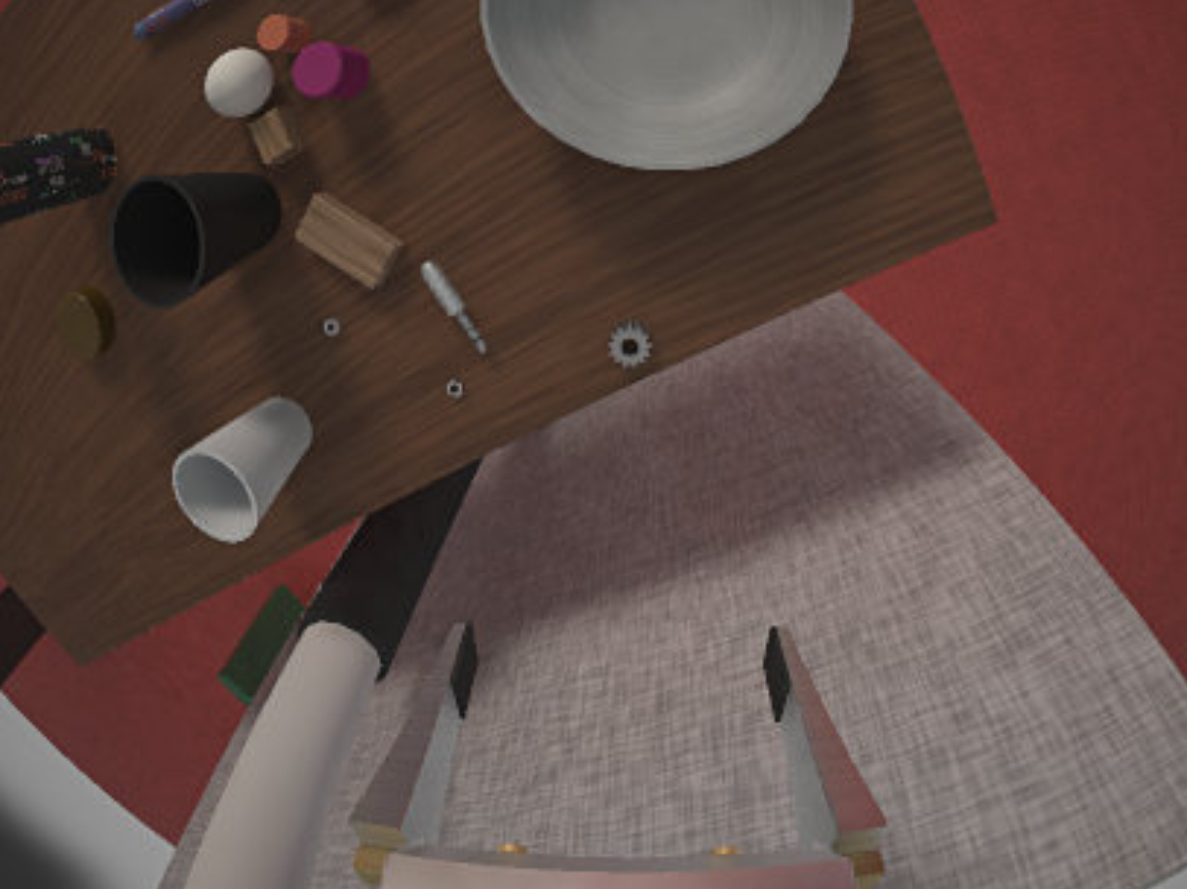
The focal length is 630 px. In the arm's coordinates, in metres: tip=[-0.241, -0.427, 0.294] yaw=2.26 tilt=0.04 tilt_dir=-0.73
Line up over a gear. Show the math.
Gear: at (630, 349)
Going straight down, the gripper lands at: (639, 345)
Gap right in the image ≈ -0.006 m
Gap up in the image ≈ -0.007 m
Image right, in the arm's axes = (cos(yaw), sin(yaw)) = (cos(2.26), sin(2.26)) = (-0.636, 0.772)
Image up, in the arm's axes = (-sin(yaw), cos(yaw)) = (-0.772, -0.636)
Move = gap right × image right + gap up × image up = -0.006 × (-0.636, 0.772) + (-0.007) × (-0.772, -0.636) = (0.009, 0.000) m
Goal = tip + move = (-0.241, -0.427) + (0.009, 0.000) = (-0.232, -0.427) m
Length of the move = √(0.009² + 0.000²) = 0.009 m
Lined up before moving (within 0.02 m)? 0.009 < 0.02, so yes
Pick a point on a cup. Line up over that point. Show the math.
Cup: at (258, 463)
Going straight down, the gripper lands at: (639, 345)
Gap right in the image ≈ -0.226 m
Gap up in the image ≈ -0.055 m
Image right, in the arm's axes = (cos(yaw), sin(yaw)) = (cos(2.26), sin(2.26)) = (-0.636, 0.772)
Image up, in the arm's axes = (-sin(yaw), cos(yaw)) = (-0.772, -0.636)
Move = gap right × image right + gap up × image up = -0.226 × (-0.636, 0.772) + (-0.055) × (-0.772, -0.636) = (0.186, -0.139) m
Goal = tip + move = (-0.241, -0.427) + (0.186, -0.139) = (-0.055, -0.566) m
Length of the move = √(0.186² + (-0.139)²) = 0.232 m
Lined up before moving (within 0.02 m)? 0.232 ≥ 0.02, so no
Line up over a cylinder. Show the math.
Cylinder: at (331, 71)
Going straight down, the gripper lands at: (639, 345)
Gap right in the image ≈ -0.165 m
Gap up in the image ≈ 0.163 m
Image right, in the arm's axes = (cos(yaw), sin(yaw)) = (cos(2.26), sin(2.26)) = (-0.636, 0.772)
Image up, in the arm's axes = (-sin(yaw), cos(yaw)) = (-0.772, -0.636)
Move = gap right × image right + gap up × image up = -0.165 × (-0.636, 0.772) + 0.163 × (-0.772, -0.636) = (-0.021, -0.231) m
Goal = tip + move = (-0.241, -0.427) + (-0.021, -0.231) = (-0.262, -0.658) m
Length of the move = √((-0.021)² + (-0.231)²) = 0.232 m
Lined up before moving (within 0.02 m)? 0.232 ≥ 0.02, so no
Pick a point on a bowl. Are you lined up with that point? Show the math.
Bowl: at (665, 4)
Going straight down, the gripper lands at: (639, 345)
Gap right in the image ≈ 0.008 m
Gap up in the image ≈ 0.194 m
Image right, in the arm's axes = (cos(yaw), sin(yaw)) = (cos(2.26), sin(2.26)) = (-0.636, 0.772)
Image up, in the arm's axes = (-sin(yaw), cos(yaw)) = (-0.772, -0.636)
Move = gap right × image right + gap up × image up = 0.008 × (-0.636, 0.772) + 0.194 × (-0.772, -0.636) = (-0.155, -0.117) m
Goal = tip + move = (-0.241, -0.427) + (-0.155, -0.117) = (-0.396, -0.544) m
Length of the move = √((-0.155)² + (-0.117)²) = 0.194 m
Lined up (within 0.02 m)? 0.194 ≥ 0.02, so no
